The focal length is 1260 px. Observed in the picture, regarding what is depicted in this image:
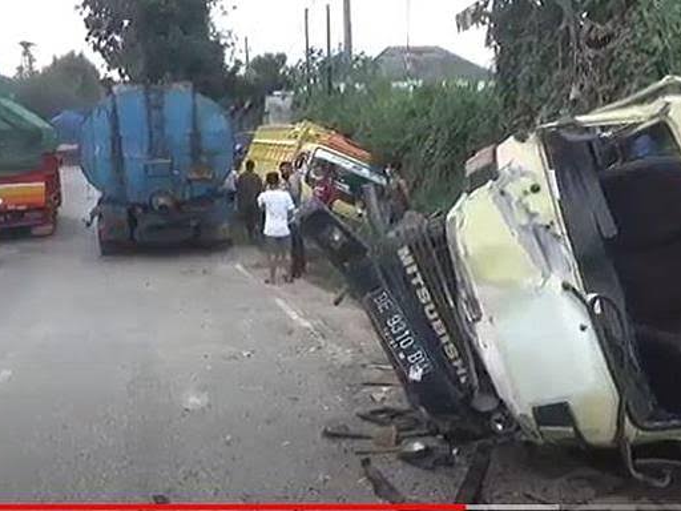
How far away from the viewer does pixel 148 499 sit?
6.30 m

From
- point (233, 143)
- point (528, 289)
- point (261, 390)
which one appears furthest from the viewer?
point (233, 143)

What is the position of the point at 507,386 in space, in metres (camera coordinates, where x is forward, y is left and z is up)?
(5.77, -0.77, -0.60)

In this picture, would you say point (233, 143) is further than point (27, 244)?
No

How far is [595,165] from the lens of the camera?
6172mm

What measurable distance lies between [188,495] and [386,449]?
1229 millimetres

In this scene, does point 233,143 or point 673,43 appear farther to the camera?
point 233,143

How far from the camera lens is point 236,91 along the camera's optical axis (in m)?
42.8

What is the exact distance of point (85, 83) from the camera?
79093 mm

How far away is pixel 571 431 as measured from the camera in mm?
5612

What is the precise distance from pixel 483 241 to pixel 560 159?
0.55 metres

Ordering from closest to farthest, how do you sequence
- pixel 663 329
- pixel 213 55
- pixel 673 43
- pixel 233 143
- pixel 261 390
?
pixel 663 329, pixel 261 390, pixel 673 43, pixel 233 143, pixel 213 55

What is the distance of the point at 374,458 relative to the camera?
6917mm

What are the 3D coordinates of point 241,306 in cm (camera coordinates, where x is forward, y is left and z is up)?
(1425, 112, -58)

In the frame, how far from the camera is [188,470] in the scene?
6.87m

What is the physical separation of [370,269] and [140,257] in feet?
49.0

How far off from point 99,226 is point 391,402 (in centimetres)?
1396

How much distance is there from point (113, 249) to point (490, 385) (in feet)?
54.8

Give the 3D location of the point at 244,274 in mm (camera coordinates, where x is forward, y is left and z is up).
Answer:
(17951, 1374, -275)

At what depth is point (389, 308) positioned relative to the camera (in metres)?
6.66

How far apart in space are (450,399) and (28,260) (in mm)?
16526

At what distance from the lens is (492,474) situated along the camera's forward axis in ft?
21.0

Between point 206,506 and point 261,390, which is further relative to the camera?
point 261,390
